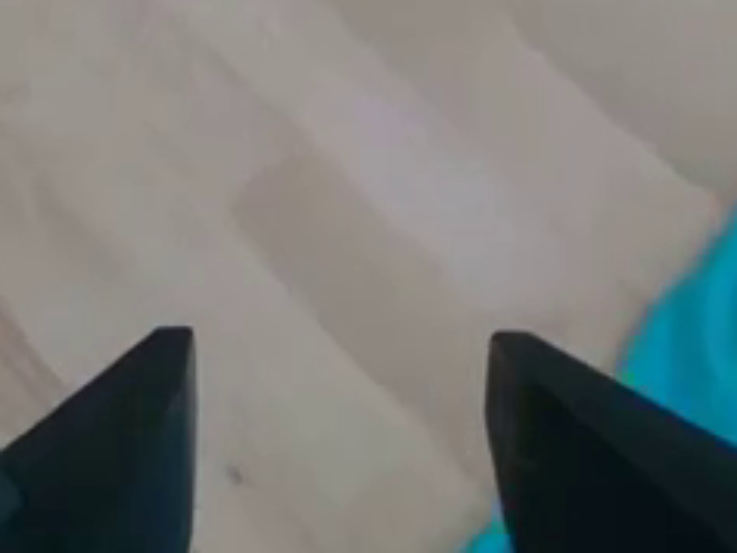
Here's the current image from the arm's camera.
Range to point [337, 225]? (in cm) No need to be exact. About 41 cm.
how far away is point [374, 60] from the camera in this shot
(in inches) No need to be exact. Maybe 17 in.
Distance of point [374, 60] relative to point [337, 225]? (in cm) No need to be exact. Best guess: 7 cm.
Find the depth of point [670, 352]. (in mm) I'd estimate 375 mm.
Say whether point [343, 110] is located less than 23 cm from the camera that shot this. No.
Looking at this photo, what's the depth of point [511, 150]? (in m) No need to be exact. 0.41 m from the camera.
